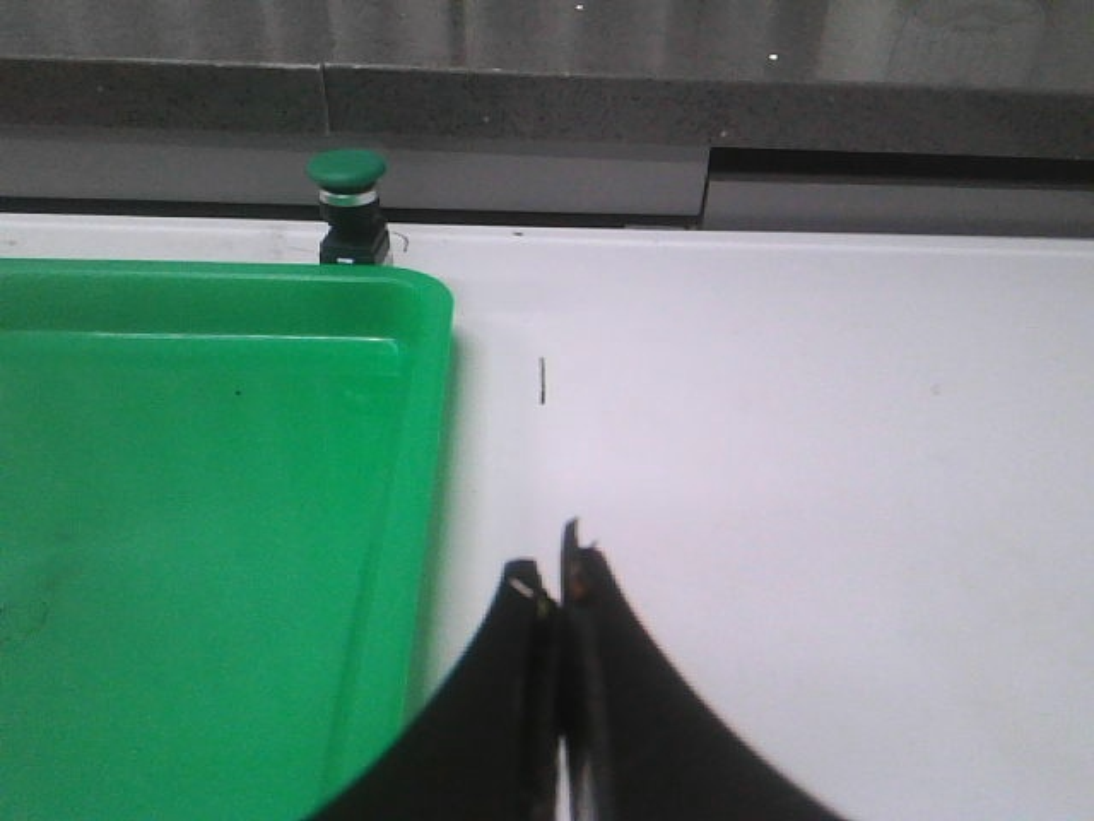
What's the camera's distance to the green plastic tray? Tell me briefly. The green plastic tray has a depth from the camera of 32.8 centimeters.
